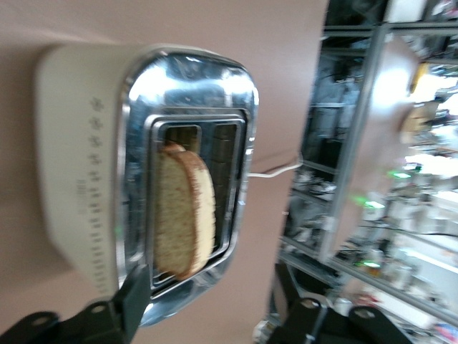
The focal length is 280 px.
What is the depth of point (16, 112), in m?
0.27
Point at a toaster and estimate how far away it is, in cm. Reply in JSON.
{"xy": [72, 165], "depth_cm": 23.1}
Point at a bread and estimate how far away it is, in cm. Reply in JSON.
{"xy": [185, 211], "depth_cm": 19.4}
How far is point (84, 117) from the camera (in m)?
0.20
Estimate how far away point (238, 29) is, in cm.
47.7
